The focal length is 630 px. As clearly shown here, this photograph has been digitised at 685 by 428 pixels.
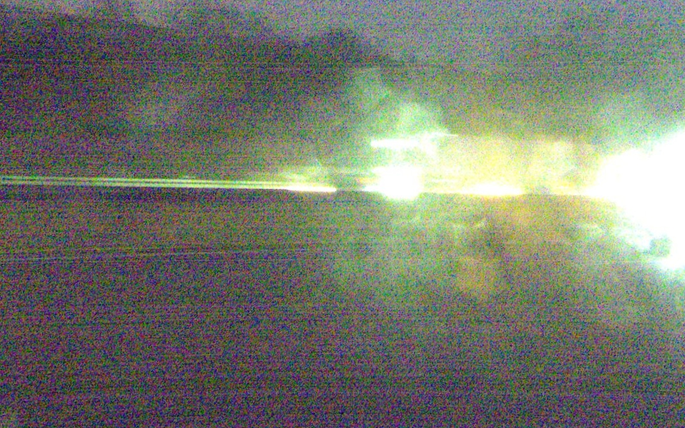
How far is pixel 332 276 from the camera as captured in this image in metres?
9.15

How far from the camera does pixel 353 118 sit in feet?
147

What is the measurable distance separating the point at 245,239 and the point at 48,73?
3085 cm

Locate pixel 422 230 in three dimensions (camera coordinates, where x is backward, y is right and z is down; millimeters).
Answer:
(-16325, 2097, 402)

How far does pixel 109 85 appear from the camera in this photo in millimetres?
39836

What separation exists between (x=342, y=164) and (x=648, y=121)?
42.6 metres

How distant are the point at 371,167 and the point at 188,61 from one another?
585 inches

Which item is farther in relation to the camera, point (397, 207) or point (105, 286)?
point (397, 207)

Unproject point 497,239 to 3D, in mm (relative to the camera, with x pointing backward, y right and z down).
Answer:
(-15458, 3834, 620)

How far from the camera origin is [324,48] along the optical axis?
5321 cm

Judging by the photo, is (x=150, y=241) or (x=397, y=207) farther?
(x=397, y=207)

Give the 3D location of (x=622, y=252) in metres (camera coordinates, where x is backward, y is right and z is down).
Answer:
(-12.69, 5.71, 0.75)

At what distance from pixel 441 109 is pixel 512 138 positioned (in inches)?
483

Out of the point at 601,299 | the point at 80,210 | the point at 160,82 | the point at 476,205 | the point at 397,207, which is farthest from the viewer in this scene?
the point at 160,82

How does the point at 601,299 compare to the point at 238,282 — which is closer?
the point at 601,299

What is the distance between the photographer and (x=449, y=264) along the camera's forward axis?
414 inches

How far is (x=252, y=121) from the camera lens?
141 feet

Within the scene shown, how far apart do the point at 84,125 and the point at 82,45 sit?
484 cm

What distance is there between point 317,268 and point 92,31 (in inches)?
1385

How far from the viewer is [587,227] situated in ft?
63.6

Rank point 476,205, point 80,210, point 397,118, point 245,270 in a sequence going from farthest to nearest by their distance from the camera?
point 397,118 > point 476,205 > point 80,210 > point 245,270

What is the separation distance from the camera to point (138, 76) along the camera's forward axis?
42.4m

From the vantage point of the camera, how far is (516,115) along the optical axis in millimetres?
59414
